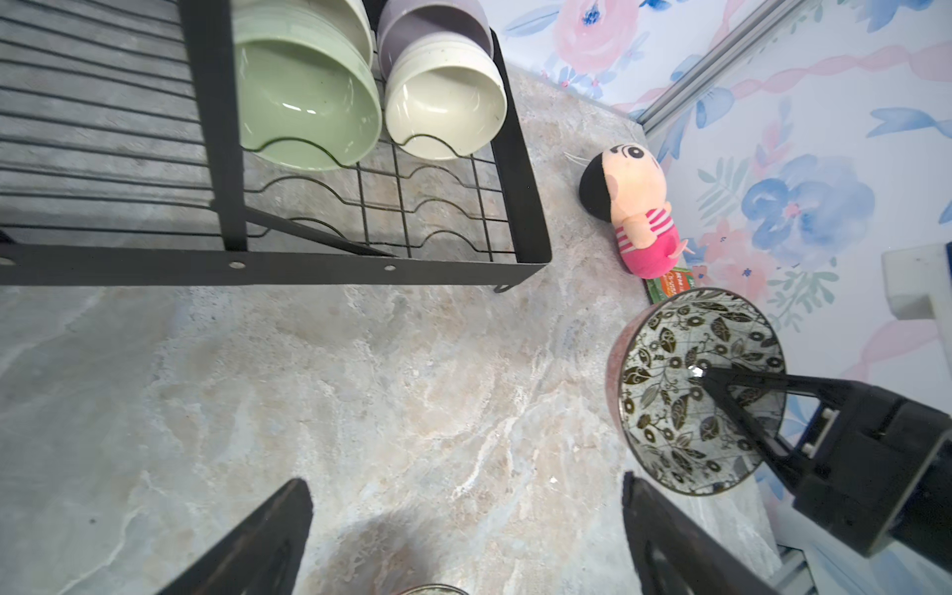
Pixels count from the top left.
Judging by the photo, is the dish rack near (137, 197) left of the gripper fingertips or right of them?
left
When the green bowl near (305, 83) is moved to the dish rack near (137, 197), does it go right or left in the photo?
left
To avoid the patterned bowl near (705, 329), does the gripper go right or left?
left
